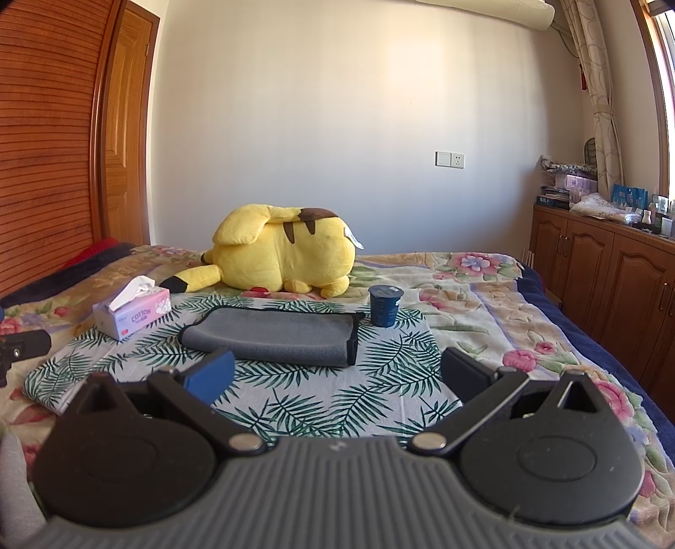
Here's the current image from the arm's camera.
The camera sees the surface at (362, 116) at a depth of 157.2 centimeters.
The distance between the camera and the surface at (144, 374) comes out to 38.6 centimeters.
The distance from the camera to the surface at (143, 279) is 53.5 centimeters.
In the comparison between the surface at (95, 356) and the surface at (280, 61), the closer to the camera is the surface at (95, 356).
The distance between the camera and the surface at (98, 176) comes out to 80.2 centimeters.
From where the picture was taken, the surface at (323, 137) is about 162.8 centimeters away.
